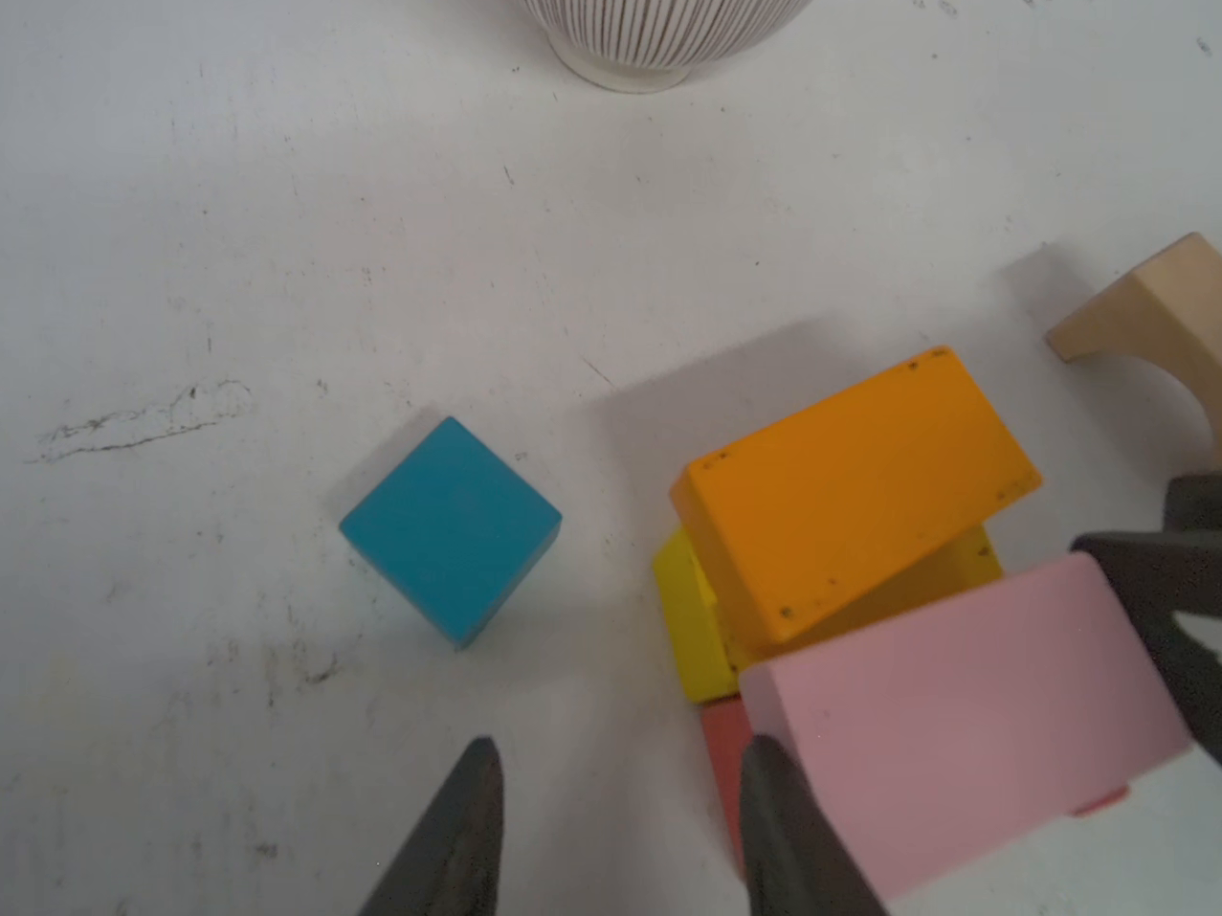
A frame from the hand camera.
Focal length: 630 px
The teal cube is approximately 0.031 meters in width.
The red block lies at roughly 0.118 meters from the camera.
The pink slab appears at a camera distance of 0.093 meters.
